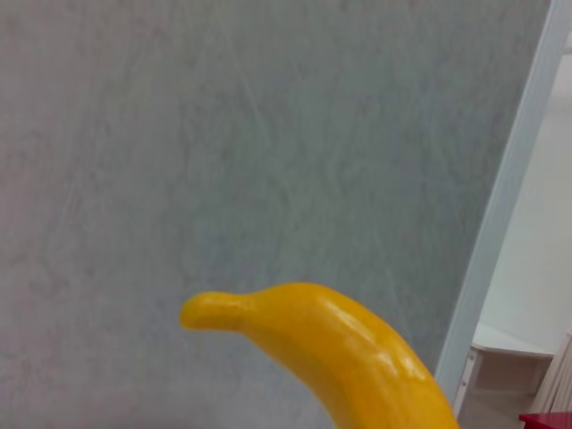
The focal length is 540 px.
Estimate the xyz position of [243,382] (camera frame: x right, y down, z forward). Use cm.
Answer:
(-4.4, 19.9, 65.3)

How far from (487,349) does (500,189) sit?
1.00 metres

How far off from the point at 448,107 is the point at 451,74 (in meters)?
0.04

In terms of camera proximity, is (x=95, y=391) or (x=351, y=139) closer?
(x=95, y=391)

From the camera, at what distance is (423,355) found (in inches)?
32.36

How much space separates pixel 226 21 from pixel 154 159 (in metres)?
0.16

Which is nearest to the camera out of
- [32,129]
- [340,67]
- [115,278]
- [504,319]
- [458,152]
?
[32,129]

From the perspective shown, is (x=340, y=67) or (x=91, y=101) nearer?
(x=91, y=101)

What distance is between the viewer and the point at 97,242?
0.53 metres

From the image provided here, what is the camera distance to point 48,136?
1.584ft

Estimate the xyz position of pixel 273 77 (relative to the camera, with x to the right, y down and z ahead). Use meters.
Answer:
(-0.007, -0.151, 0.588)

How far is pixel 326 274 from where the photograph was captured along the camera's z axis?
0.69m

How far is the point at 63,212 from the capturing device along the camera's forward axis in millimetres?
504

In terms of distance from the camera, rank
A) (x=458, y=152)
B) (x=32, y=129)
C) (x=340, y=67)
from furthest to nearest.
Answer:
(x=458, y=152)
(x=340, y=67)
(x=32, y=129)

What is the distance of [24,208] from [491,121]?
62.5 cm

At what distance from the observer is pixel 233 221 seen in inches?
23.58

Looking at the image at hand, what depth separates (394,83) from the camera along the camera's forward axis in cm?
67.8

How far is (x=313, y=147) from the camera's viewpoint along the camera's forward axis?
634 mm

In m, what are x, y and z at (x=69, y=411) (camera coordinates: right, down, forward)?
(-0.211, 0.195, 0.550)

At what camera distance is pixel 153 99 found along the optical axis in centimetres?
52.5

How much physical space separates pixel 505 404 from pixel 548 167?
80.7cm

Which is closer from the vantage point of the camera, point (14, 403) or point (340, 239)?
point (14, 403)

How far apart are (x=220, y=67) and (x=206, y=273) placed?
218 mm
